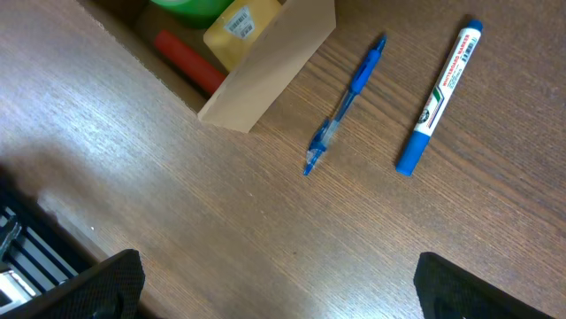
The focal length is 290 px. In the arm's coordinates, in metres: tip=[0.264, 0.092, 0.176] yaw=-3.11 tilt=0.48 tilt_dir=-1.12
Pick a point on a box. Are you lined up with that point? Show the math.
Box: pixel (133, 19)
Going straight down, the gripper lands at: (320, 196)
Gap right in the picture ≈ -0.209 m
Gap up in the picture ≈ 0.191 m
Picture right, in the arm's axes = (cos(yaw), sin(yaw)) = (cos(-3.11), sin(-3.11)) = (-1.000, -0.032)
Picture up, in the arm's axes = (-sin(yaw), cos(yaw)) = (0.032, -1.000)
Move = gap right · picture right + gap up · picture up = -0.209 · (-1.000, -0.032) + 0.191 · (0.032, -1.000) = (0.215, -0.184) m
New position = tip + move = (0.264, 0.092) + (0.215, -0.184) = (0.479, -0.092) m
Length of the move = √(0.215² + (-0.184)²) = 0.283 m
Lined up (within 0.02 m)? 0.283 ≥ 0.02, so no
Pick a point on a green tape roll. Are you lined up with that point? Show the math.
Green tape roll: pixel (197, 12)
Going straight down, the gripper lands at: (320, 196)
Gap right in the picture ≈ -0.116 m
Gap up in the picture ≈ 0.174 m
Picture right, in the arm's axes = (cos(yaw), sin(yaw)) = (cos(-3.11), sin(-3.11)) = (-1.000, -0.032)
Picture up, in the arm's axes = (-sin(yaw), cos(yaw)) = (0.032, -1.000)
Move = gap right · picture right + gap up · picture up = -0.116 · (-1.000, -0.032) + 0.174 · (0.032, -1.000) = (0.122, -0.170) m
New position = tip + move = (0.264, 0.092) + (0.122, -0.170) = (0.386, -0.078) m
Length of the move = √(0.122² + (-0.170)²) = 0.209 m
Lined up (within 0.02 m)? 0.209 ≥ 0.02, so no
